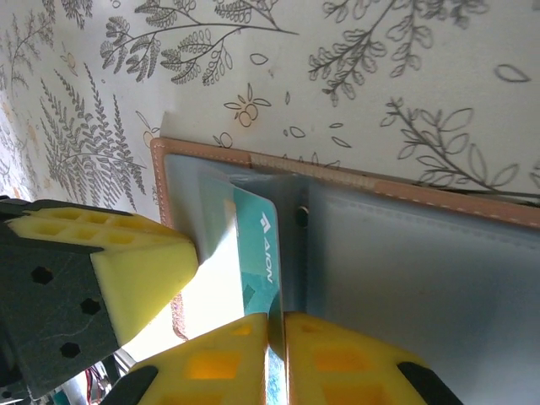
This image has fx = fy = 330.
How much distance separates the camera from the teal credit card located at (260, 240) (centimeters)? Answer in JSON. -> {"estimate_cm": 9.7}
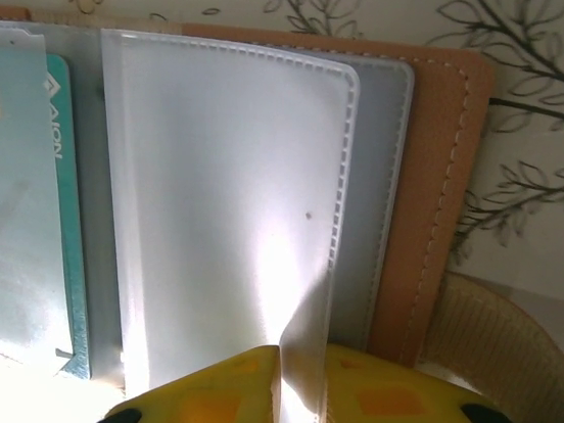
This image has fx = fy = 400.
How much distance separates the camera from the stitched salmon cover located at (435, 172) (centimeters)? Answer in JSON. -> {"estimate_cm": 7.2}
